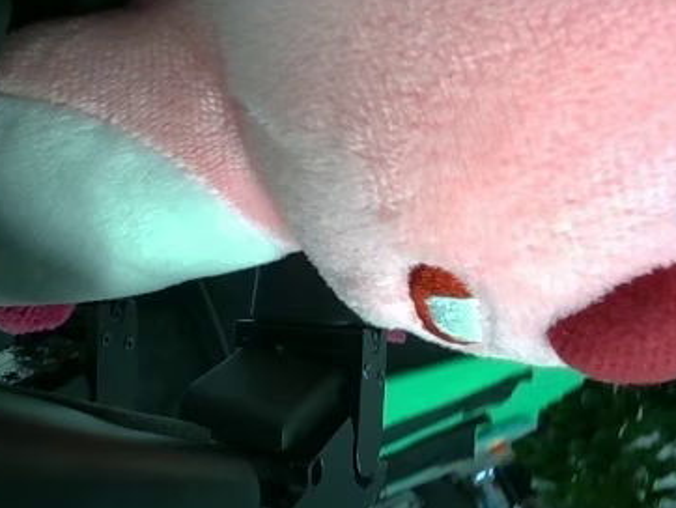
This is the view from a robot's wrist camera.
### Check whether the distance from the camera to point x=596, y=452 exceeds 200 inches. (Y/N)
N

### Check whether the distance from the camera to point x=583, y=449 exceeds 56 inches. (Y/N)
Y

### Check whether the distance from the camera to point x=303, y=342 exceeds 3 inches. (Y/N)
Y

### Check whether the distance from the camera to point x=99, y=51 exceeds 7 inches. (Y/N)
N

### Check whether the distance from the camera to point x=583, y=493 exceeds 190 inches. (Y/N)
N

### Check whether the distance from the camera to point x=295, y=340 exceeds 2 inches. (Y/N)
Y

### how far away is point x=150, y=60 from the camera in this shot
2.9 inches

